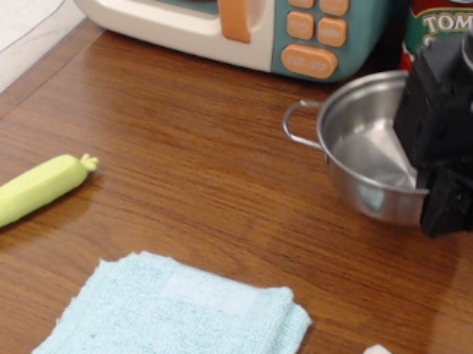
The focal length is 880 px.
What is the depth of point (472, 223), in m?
0.43
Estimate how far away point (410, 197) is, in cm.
43.7
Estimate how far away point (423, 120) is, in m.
0.36
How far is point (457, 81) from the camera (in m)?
0.34
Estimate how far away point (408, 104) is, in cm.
36.9
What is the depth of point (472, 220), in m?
0.42
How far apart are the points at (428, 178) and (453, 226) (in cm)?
2.6
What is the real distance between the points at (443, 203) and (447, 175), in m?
0.01
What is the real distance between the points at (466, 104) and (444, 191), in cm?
5.8
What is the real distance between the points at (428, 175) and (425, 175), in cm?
0.2
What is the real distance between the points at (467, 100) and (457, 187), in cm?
5.2
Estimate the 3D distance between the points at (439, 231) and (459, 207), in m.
0.02
